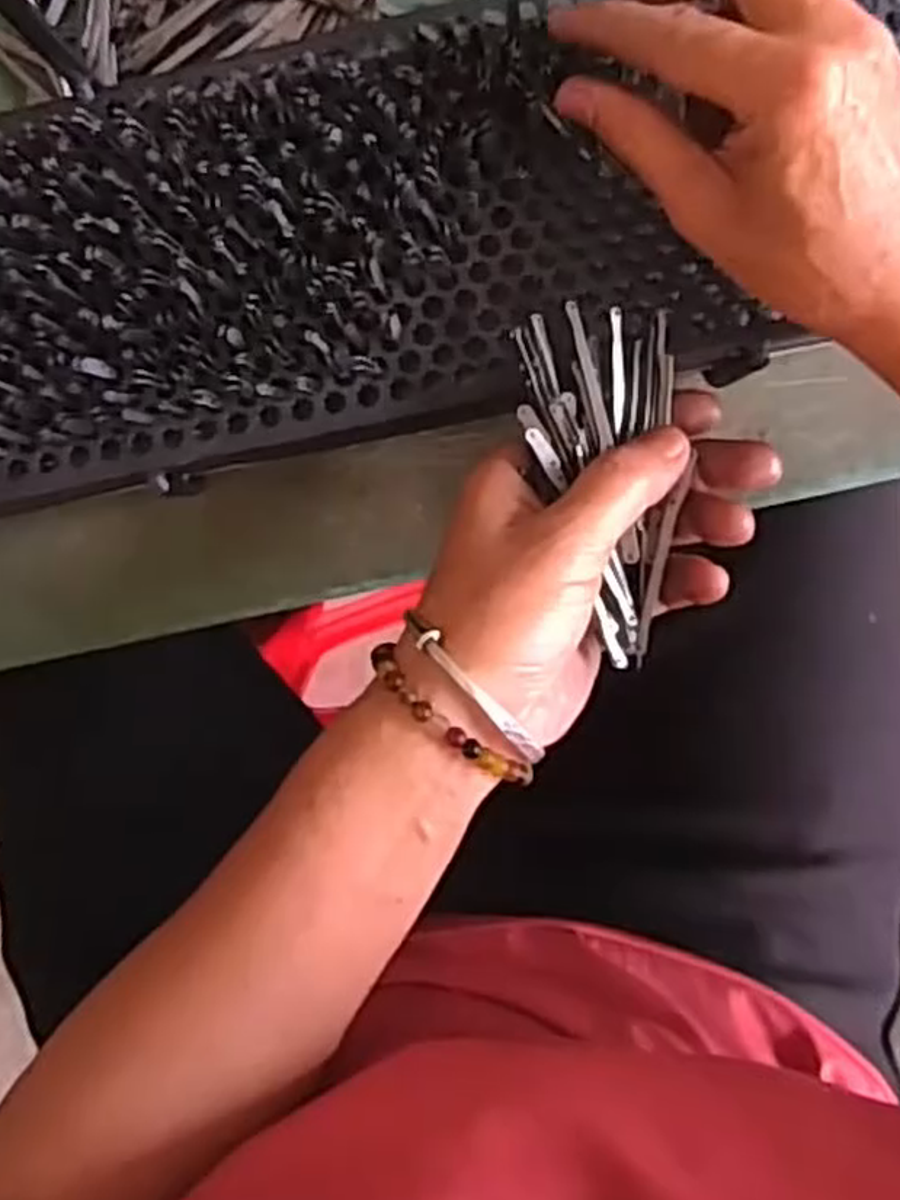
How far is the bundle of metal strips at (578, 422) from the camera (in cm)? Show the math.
Edge pixels: (593, 303), (613, 669)
Actual span ≈ 11.7 cm
Span in pixels = sqrt((613 - 593)^2 + (669 - 303)^2) = 367 px
Focal length ≈ 1010 px
Distance from the camera = focal length * actual span / span in pixels = 1010 * 11.7 / 367 = 32.2 cm
